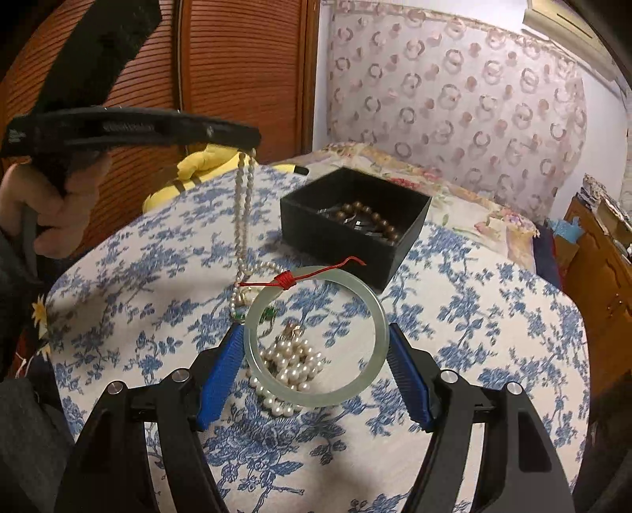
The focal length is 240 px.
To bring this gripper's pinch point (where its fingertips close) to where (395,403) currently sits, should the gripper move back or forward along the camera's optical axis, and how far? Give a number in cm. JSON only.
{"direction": "forward", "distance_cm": 2.0}

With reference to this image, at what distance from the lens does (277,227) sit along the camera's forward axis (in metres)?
0.299

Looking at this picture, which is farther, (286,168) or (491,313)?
(286,168)

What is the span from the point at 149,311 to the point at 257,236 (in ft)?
0.499

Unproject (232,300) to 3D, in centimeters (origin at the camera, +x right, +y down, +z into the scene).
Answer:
(-7.5, 3.2, 21.3)

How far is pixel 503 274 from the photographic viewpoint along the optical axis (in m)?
0.247

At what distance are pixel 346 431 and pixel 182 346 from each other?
0.145 m

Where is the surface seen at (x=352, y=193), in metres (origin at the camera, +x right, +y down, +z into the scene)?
(0.052, -0.100, 0.320)

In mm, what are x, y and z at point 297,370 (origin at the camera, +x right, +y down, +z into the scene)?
(-11, 68, 148)

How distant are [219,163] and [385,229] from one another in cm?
57.4

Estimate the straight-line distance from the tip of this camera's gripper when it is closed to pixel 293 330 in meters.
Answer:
0.064

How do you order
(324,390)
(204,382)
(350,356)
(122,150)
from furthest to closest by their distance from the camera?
(122,150)
(350,356)
(324,390)
(204,382)

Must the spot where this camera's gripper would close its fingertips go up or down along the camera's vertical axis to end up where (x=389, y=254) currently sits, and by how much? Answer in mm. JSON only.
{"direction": "up", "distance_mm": 46}

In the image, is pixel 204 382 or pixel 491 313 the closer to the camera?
pixel 204 382

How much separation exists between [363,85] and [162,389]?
231.0cm

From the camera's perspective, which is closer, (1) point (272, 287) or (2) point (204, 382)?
(2) point (204, 382)

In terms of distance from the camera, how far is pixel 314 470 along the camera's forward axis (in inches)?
4.49

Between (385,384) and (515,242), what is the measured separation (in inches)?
42.06

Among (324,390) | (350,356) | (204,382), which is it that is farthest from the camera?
(350,356)

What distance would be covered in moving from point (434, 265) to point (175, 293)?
11.10 inches

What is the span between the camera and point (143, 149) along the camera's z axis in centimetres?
63.0

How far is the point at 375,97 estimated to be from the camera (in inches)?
65.79

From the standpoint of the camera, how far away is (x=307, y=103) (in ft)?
3.962

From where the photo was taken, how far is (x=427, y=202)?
0.803ft

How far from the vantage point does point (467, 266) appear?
25.6cm

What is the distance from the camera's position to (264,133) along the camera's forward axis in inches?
41.40

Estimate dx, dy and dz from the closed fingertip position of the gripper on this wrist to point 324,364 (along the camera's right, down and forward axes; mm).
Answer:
(6, 38, 45)
